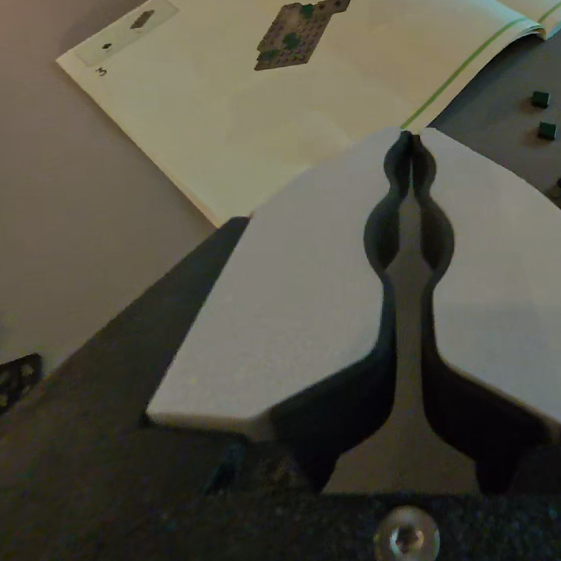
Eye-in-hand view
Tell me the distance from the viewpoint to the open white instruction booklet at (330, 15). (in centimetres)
25.8 centimetres.

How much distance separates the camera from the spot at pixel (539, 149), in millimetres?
Its depth is about 219 millimetres.

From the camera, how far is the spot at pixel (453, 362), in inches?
I'd estimate 2.8 inches.

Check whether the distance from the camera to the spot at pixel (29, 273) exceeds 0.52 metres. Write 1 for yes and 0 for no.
0

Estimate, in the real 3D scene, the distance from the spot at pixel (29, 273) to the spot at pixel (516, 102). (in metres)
I'd say 0.221 metres.

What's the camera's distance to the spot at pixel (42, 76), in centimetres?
Roughly 29.6 centimetres.

